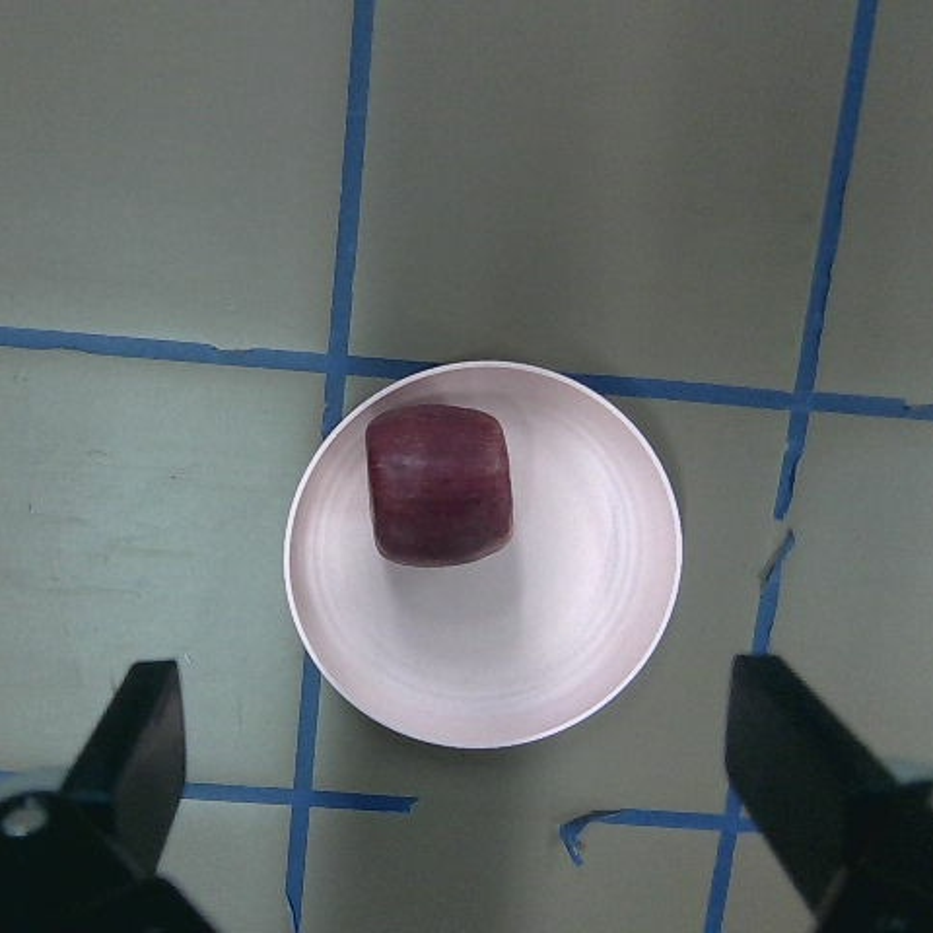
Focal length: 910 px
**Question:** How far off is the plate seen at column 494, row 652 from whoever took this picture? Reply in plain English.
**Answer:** The plate seen at column 494, row 652 appears at a camera distance of 0.47 meters.

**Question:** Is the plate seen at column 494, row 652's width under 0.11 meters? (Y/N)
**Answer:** N

